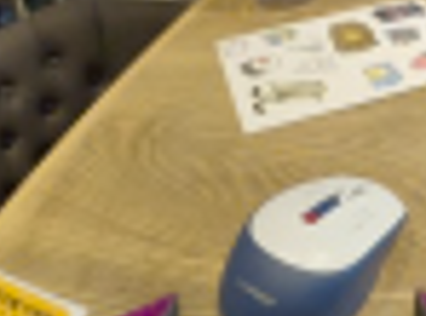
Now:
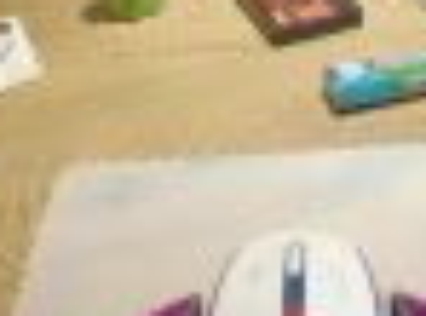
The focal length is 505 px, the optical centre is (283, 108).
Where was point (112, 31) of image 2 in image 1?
out of view
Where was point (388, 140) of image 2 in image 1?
out of view
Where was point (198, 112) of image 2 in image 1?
out of view
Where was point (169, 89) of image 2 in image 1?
out of view
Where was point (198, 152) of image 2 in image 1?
out of view
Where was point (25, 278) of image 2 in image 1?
out of view
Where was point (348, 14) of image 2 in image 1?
out of view
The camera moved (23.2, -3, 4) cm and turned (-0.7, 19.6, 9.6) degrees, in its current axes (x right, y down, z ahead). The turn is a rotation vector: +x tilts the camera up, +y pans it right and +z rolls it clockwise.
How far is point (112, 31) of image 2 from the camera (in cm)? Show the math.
Match in image 1: out of view, so can't triangulate
Depth ~ 43.1 cm
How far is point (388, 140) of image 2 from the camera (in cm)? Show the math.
Match in image 1: out of view, so can't triangulate
Depth ~ 29.6 cm
